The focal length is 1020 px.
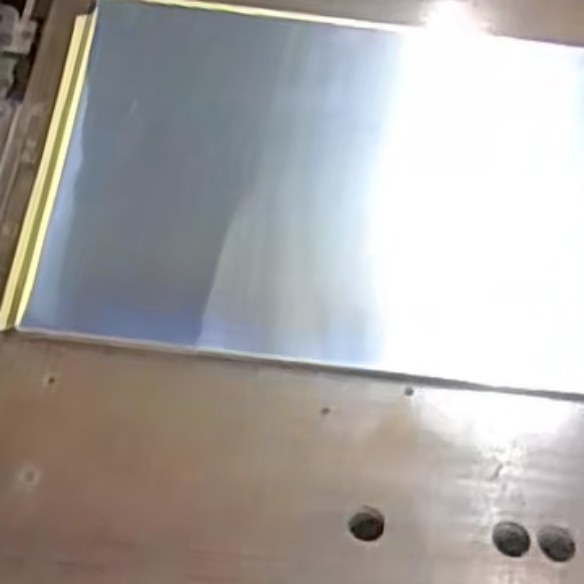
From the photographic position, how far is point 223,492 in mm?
570

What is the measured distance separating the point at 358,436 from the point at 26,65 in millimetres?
402

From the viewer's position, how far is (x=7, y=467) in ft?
1.83

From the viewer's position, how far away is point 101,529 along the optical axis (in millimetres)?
547

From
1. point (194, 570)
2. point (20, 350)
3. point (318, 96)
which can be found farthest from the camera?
point (318, 96)

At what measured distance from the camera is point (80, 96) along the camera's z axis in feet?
2.56

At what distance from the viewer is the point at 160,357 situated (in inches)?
24.05

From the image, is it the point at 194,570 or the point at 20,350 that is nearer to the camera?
the point at 194,570

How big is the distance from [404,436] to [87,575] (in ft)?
0.65

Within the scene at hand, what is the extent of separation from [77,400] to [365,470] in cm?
17.0

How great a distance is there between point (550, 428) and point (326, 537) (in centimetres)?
15.5

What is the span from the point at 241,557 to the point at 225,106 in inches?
14.52

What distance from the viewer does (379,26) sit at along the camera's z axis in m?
0.83

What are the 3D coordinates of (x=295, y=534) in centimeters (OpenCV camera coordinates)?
(0.1, 13.2, 56.3)

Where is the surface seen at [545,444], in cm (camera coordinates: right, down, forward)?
(14.8, 9.0, 61.3)

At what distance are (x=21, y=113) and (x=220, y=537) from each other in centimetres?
35.9

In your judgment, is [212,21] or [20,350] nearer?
[20,350]

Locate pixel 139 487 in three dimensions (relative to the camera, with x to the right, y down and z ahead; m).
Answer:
(-0.084, 0.108, 0.563)

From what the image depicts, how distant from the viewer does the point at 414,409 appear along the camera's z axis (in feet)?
2.02

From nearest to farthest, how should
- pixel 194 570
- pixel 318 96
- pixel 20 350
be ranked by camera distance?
pixel 194 570, pixel 20 350, pixel 318 96

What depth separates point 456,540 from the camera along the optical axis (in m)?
0.57

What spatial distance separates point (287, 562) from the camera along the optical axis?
553 mm

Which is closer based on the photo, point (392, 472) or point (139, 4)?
point (392, 472)
